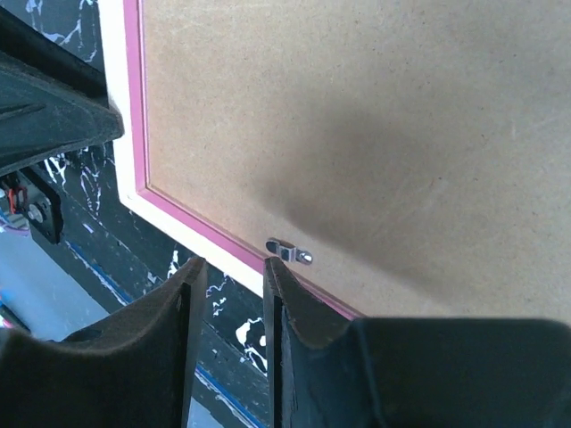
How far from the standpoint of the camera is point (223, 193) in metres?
0.18

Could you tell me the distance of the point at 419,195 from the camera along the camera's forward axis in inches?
5.18

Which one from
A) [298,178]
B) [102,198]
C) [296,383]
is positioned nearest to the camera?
[296,383]

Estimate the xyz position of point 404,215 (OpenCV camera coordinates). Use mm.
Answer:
(41, 0, 138)

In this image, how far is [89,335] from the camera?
0.07m

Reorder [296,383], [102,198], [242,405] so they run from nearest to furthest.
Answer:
[296,383], [102,198], [242,405]

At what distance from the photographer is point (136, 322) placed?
7.9 centimetres

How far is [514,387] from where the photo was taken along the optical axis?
32 mm

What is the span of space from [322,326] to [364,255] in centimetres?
8.0

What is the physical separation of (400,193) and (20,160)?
0.16 metres

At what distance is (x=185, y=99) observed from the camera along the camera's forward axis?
6.58 inches

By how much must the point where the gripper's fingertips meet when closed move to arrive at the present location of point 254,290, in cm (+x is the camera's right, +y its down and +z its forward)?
(0.5, 1.8, 4.2)

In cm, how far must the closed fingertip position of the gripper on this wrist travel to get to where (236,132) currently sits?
5.5

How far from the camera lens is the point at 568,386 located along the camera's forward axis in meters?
0.03

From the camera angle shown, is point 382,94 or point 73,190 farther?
point 73,190

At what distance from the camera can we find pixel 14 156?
166 mm

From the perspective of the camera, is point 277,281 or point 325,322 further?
point 277,281

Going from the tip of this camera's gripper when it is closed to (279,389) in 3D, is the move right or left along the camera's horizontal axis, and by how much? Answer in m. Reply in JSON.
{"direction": "right", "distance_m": 0.019}

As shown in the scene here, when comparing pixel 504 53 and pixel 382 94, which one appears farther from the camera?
pixel 382 94

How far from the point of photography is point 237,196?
178 mm

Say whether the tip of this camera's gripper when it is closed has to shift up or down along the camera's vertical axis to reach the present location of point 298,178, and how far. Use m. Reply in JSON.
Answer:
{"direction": "up", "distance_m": 0.033}

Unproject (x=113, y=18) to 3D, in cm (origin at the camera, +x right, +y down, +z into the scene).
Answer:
(-7.2, -8.2, 15.6)

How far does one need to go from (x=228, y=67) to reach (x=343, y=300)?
10.9cm

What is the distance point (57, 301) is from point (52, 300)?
1.9 cm

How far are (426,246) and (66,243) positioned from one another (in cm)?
33.7

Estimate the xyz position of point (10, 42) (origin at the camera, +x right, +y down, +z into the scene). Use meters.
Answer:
(-0.127, -0.079, 0.167)

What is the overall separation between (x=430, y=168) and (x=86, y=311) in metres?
0.42
